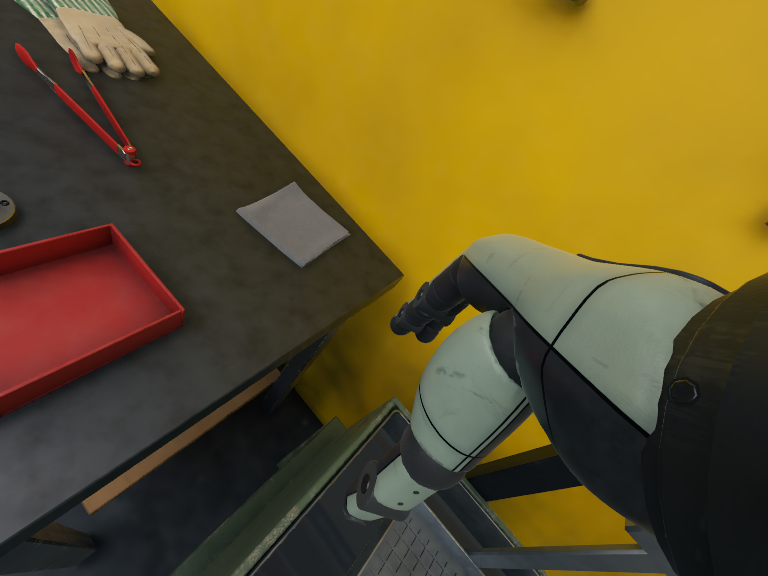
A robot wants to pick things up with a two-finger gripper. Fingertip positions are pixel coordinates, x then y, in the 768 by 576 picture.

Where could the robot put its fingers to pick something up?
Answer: [[76, 130], [88, 109]]

